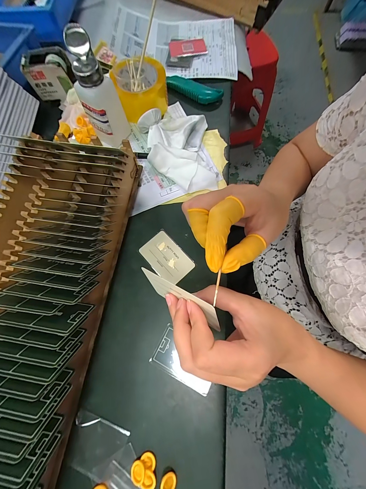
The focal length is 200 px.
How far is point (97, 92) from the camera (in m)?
0.293
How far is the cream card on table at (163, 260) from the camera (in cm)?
32.3
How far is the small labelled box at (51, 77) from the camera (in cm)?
38.7
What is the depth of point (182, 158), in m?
0.351
